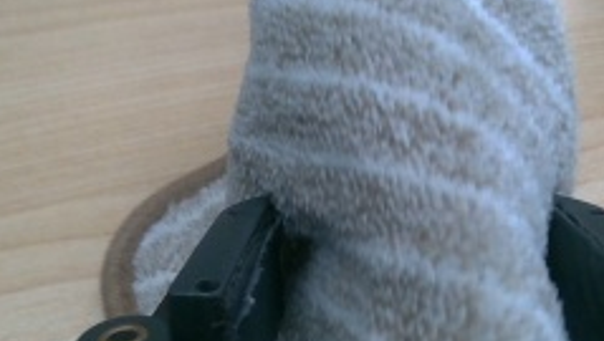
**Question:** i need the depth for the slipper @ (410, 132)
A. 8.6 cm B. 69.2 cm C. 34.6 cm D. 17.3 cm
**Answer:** A

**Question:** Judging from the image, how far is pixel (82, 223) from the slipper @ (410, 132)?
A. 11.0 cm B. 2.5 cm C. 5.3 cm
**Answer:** A

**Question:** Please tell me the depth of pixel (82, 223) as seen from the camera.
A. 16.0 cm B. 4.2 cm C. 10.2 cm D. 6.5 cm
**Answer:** A

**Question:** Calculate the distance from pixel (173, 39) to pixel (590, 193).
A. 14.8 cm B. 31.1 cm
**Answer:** A

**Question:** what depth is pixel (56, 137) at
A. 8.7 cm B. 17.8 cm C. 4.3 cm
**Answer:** B

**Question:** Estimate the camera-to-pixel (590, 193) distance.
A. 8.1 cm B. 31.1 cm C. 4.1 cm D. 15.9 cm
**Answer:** D

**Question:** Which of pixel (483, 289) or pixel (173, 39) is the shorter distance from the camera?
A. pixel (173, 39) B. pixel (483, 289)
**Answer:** B

